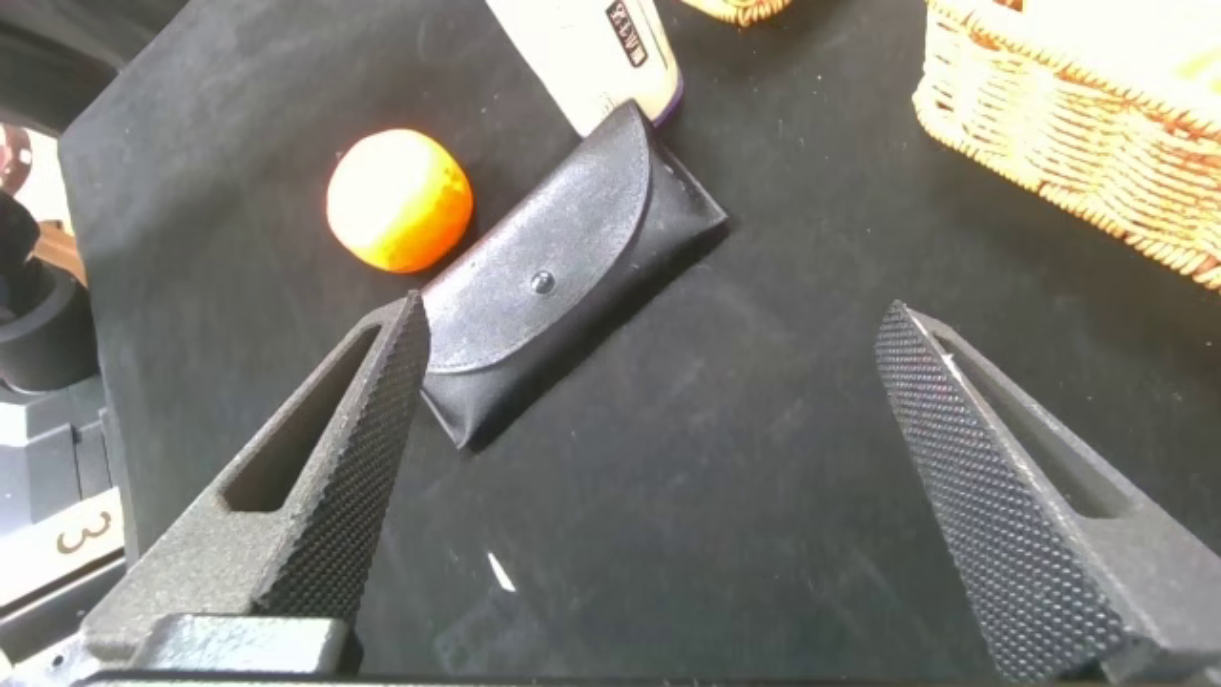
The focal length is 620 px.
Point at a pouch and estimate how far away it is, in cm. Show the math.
Location: (563, 287)
Edges: (500, 222), (595, 331)
Span in pixels = sqrt((595 - 500)^2 + (331 - 222)^2) = 145 px
Real span: about 6.7 cm
Distance = focal length * real span / span in pixels = 620 * 6.7 / 145 = 28.6 cm
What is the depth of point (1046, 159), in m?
0.214
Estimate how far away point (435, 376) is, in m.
0.281
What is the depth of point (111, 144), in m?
0.590
